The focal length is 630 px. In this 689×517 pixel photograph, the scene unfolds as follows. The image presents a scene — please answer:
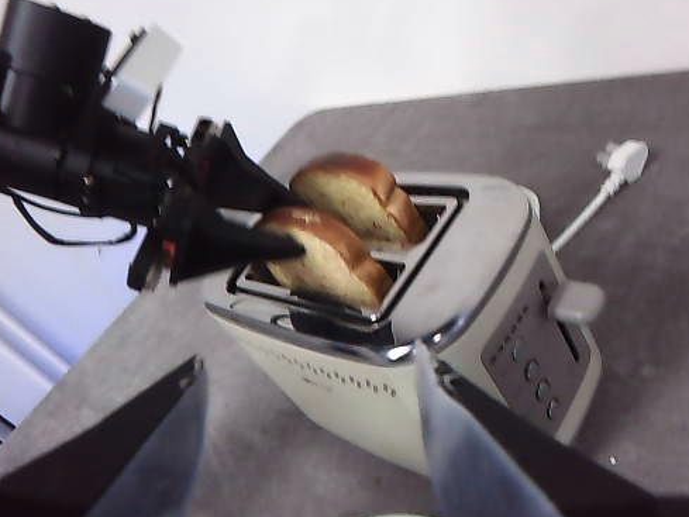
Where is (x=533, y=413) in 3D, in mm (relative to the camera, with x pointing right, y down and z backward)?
(117, 97, -405)

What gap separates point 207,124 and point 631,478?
35.9 cm

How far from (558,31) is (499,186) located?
1.441 ft

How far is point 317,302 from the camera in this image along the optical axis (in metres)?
0.41

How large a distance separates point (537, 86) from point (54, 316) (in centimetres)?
111.9

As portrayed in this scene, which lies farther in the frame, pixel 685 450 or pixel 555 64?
pixel 555 64

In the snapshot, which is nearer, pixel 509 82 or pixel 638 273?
pixel 638 273

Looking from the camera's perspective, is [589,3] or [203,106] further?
[203,106]

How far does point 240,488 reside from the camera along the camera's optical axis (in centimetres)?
58.0

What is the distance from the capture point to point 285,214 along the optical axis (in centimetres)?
40.1

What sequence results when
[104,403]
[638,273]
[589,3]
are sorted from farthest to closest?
[104,403], [589,3], [638,273]

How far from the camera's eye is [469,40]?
2.734 ft

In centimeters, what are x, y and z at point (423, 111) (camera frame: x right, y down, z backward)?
(11.5, -21.5, -93.2)

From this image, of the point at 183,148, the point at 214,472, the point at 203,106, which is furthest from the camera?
the point at 203,106

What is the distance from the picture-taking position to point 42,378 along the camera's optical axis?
4.626 feet

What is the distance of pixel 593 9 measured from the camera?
711 mm

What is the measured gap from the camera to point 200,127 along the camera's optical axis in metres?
0.40

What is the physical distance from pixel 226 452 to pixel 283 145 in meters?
0.61

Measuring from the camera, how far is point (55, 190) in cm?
36.1

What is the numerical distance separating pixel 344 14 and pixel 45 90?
0.65 meters

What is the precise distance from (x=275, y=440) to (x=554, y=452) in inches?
21.16

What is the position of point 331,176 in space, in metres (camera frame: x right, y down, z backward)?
(-0.009, -0.058, -0.450)

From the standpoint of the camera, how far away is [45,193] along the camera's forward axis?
1.193ft
